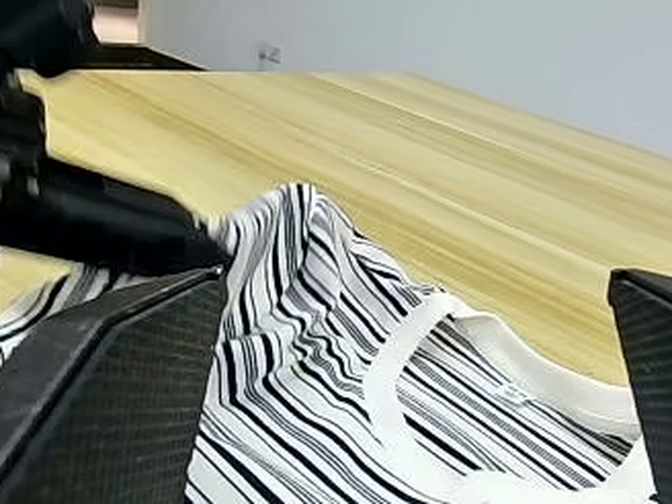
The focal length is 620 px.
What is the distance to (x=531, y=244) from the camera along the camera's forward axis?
48.2 cm

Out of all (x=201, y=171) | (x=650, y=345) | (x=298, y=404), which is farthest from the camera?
(x=201, y=171)

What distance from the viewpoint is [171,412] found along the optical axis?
88 millimetres

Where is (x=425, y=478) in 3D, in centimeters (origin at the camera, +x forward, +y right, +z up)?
(23.9, 3.5, -8.8)

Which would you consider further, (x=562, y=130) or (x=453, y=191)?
(x=562, y=130)

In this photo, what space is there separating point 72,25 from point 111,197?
2.33 inches

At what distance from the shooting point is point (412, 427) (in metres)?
0.264

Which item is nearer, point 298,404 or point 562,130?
point 298,404

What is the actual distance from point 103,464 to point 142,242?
0.165 meters

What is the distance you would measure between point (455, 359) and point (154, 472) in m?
0.245

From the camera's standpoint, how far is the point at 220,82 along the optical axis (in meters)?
0.812

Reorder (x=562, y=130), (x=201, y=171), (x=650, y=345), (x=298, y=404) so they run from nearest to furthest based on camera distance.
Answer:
(x=650, y=345)
(x=298, y=404)
(x=201, y=171)
(x=562, y=130)

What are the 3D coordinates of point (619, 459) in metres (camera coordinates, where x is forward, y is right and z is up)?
(0.260, 0.124, -0.092)

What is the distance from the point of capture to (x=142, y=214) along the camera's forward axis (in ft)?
0.755

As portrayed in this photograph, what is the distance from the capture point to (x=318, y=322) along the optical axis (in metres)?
0.317

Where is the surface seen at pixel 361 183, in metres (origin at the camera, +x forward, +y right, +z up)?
(0.554, 0.023, 0.061)

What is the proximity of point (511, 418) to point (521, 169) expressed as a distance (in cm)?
45.4

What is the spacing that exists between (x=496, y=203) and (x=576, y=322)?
20.2 cm

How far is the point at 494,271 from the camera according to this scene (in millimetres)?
425

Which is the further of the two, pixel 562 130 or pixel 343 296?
pixel 562 130

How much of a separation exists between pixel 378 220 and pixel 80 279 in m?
0.249

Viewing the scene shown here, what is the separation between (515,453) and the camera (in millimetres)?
258

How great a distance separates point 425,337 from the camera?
1.052 feet
